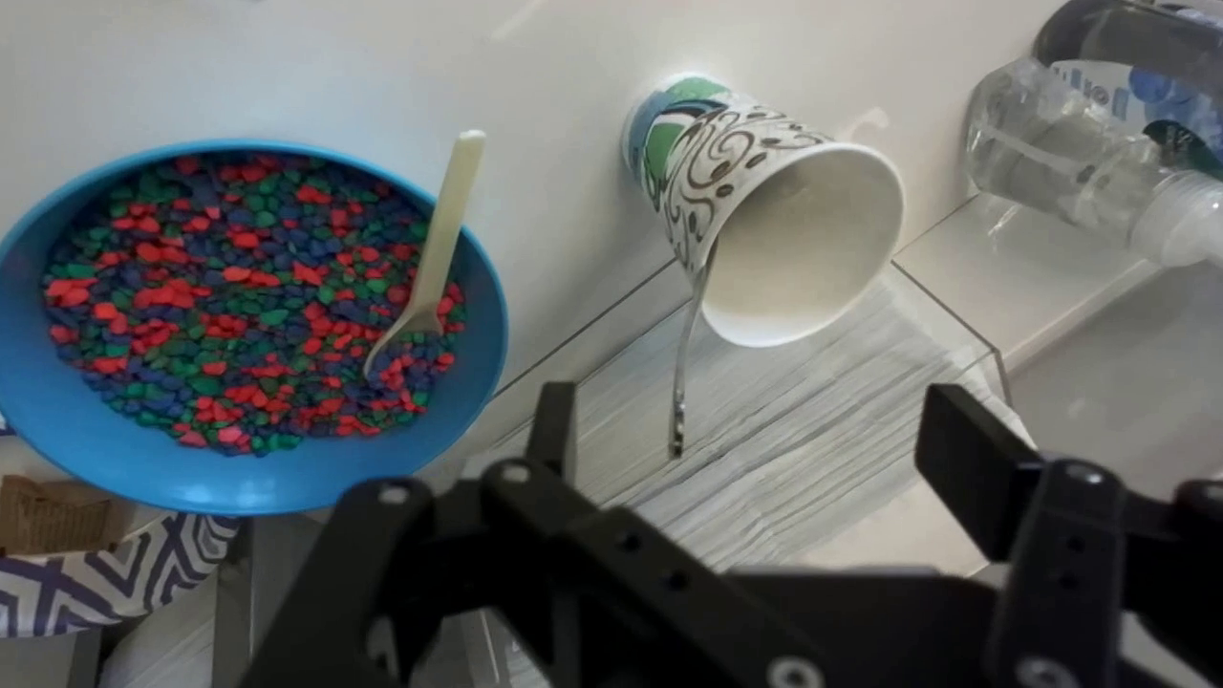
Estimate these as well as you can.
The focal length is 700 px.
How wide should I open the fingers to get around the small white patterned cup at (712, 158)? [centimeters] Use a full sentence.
The span of the small white patterned cup at (712, 158) from edge to edge is 11.2 centimetres.

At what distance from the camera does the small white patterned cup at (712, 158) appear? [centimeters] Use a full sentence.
The distance from the camera to the small white patterned cup at (712, 158) is 25.9 centimetres.

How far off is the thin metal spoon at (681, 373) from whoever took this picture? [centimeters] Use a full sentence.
The thin metal spoon at (681, 373) sits 37.2 centimetres from the camera.

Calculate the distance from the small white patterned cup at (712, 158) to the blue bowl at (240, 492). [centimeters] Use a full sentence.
Measured in 3D, the distance from the small white patterned cup at (712, 158) to the blue bowl at (240, 492) is 24.4 centimetres.

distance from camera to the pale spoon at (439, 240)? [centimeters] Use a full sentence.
The photo places the pale spoon at (439, 240) at a depth of 25.0 centimetres.

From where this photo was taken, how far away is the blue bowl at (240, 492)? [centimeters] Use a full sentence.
Measured from the camera, the blue bowl at (240, 492) is 30.6 centimetres away.

